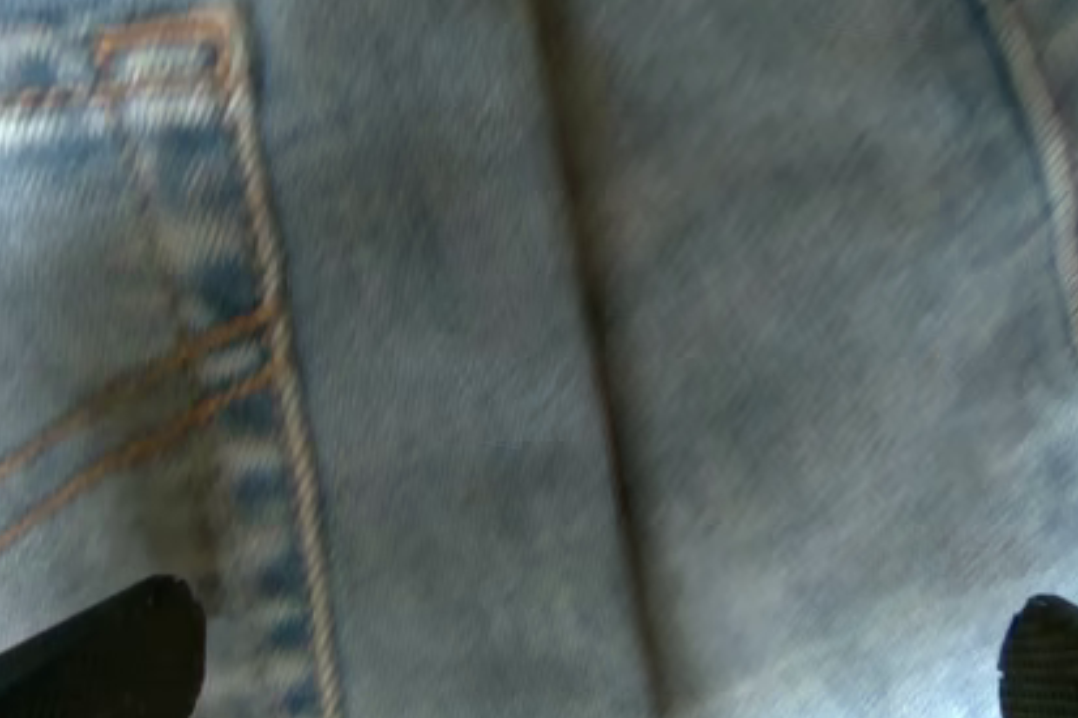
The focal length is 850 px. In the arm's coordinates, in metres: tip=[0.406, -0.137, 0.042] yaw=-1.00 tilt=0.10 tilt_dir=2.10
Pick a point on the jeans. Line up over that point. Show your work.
Jeans: pixel (207, 144)
Where the gripper would land: (614, 536)
Error right in the picture ≈ -0.043 m
Error up in the picture ≈ 0.050 m
Picture right, in the arm's axes = (cos(yaw), sin(yaw)) = (cos(-1.00), sin(-1.00)) = (0.540, -0.841)
Picture up, in the arm's axes = (-sin(yaw), cos(yaw)) = (0.841, 0.540)
Move = error right · picture right + error up · picture up = -0.043 · (0.540, -0.841) + 0.050 · (0.841, 0.540) = (0.019, 0.063) m
New position = tip + move = (0.406, -0.137) + (0.019, 0.063) = (0.425, -0.074) m
Length of the move = √(0.019² + 0.063²) = 0.066 m
Lined up already (within 0.02 m)? 0.066 ≥ 0.02, so no
